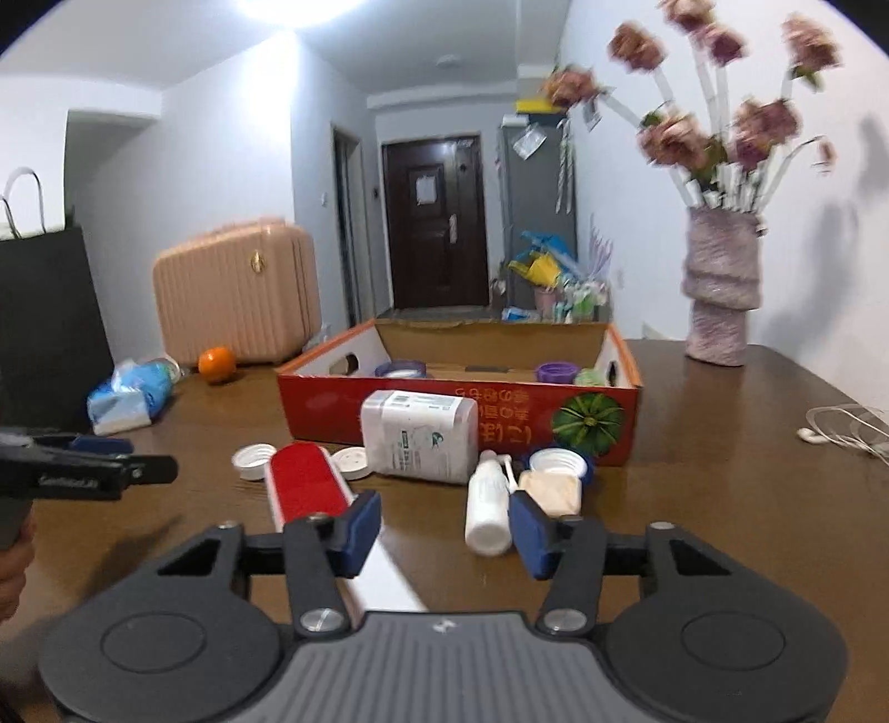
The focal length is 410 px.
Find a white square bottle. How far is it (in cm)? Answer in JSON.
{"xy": [420, 436], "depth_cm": 30.3}
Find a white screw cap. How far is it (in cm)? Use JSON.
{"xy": [253, 459], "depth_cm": 34.3}
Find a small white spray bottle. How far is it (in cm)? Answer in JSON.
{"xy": [487, 511], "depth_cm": 24.7}
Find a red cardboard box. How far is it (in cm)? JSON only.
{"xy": [334, 406], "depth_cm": 37.4}
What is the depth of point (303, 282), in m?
0.670
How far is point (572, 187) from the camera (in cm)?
272.3
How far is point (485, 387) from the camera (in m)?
0.326
